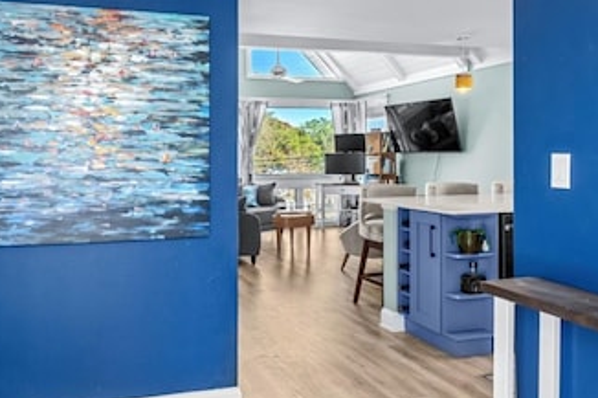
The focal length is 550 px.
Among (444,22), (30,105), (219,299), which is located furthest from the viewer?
(444,22)

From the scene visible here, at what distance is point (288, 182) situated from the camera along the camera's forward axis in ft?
32.1

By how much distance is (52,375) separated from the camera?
2426mm

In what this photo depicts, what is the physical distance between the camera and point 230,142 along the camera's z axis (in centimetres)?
273

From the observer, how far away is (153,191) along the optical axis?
2.55 m

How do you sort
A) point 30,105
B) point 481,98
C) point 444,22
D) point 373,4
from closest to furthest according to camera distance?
1. point 30,105
2. point 373,4
3. point 444,22
4. point 481,98

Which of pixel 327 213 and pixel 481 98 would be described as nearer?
pixel 481 98

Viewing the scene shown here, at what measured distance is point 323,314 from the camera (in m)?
4.61

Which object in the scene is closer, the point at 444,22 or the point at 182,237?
the point at 182,237

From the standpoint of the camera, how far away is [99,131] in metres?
2.42

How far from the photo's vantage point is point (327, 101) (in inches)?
393

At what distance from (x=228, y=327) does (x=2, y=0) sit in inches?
74.0

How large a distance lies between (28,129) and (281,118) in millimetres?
7654

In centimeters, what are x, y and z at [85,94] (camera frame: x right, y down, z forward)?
(-99, -48, 237)

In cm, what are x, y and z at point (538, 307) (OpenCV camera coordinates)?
(77, 35, 198)

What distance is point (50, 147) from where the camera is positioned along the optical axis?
2.34 meters

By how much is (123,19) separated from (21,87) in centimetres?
57

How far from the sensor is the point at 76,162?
2.39m

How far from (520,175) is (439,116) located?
5577 millimetres

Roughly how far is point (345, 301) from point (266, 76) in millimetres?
5449

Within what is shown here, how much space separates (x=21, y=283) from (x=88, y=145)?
27.1 inches

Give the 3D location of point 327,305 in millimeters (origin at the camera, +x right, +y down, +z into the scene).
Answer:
(210, 899, 4880)

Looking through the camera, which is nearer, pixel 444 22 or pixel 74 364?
pixel 74 364
